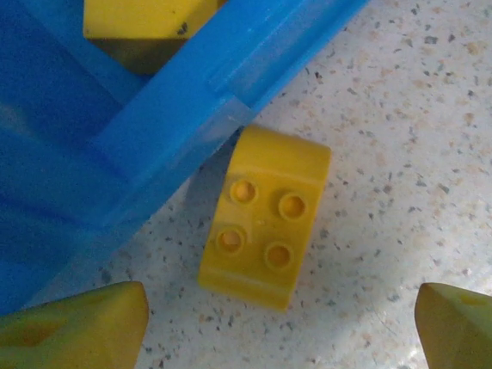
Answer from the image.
If the aim is to nudge the yellow block seen at 147,8 so it ends up nearer the yellow brick seen at 265,218, should the gripper contact the yellow block seen at 147,8 on its left or right side from the camera's perspective?
=> left
If this picture were rotated 90 degrees counterclockwise, which of the yellow block seen at 147,8 or the yellow brick seen at 265,218 would be further left?
=> the yellow block
In a mirrored copy of the camera image, which side of the yellow block seen at 147,8 would the yellow brick seen at 265,218 appear on: left or right?
=> left
